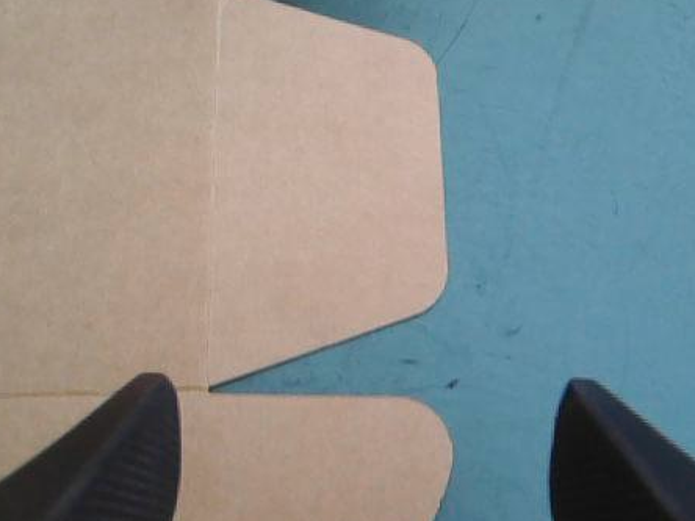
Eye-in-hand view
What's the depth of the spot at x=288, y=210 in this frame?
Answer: Around 12.9 inches.
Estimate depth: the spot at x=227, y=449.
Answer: Around 11.7 inches.
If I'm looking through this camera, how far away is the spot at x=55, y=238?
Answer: Around 12.8 inches.
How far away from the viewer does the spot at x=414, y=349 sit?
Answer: Around 12.2 inches.
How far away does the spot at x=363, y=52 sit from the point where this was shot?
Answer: Around 13.9 inches.
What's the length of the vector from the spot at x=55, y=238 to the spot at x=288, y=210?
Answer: Around 3.8 inches.
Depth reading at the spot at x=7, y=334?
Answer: Around 12.3 inches.
